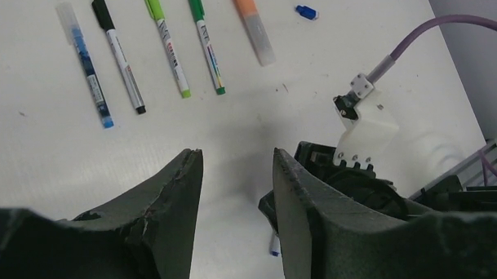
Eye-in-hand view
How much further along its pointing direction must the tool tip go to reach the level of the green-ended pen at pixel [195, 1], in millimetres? The green-ended pen at pixel [195, 1]: 296mm.
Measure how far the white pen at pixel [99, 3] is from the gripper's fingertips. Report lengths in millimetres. Looks like 293mm.
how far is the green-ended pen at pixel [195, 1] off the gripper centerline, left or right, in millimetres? About 57mm to the left.
